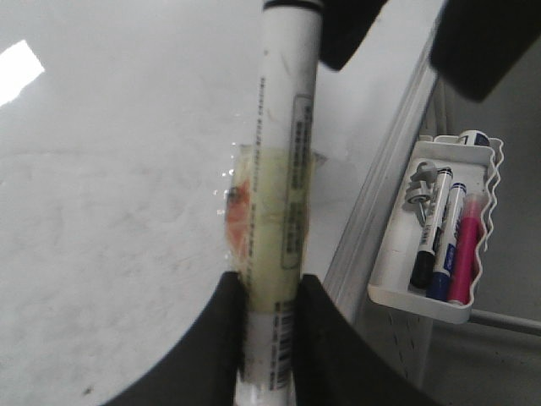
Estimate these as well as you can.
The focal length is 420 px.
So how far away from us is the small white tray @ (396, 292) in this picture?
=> It's about 0.358 m away.
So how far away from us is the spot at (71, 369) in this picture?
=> It's about 0.137 m away.
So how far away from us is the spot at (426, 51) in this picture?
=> It's about 0.343 m away.
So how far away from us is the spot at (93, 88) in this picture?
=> It's about 0.187 m away.
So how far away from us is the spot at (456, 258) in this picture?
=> It's about 0.377 m away.
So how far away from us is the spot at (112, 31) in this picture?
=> It's about 0.205 m away.
